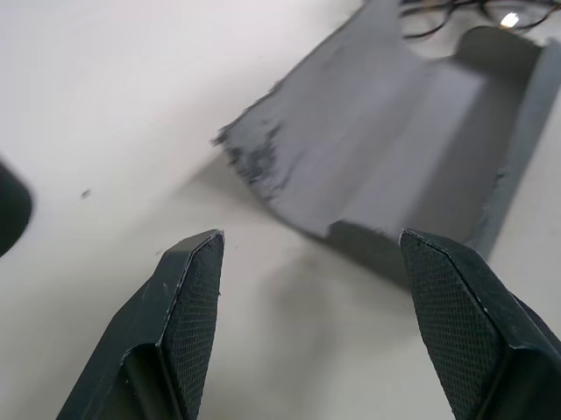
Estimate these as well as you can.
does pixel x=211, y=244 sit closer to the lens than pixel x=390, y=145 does Yes
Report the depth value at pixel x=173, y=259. 7.7 centimeters
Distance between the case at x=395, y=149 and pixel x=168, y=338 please 14.3 centimeters
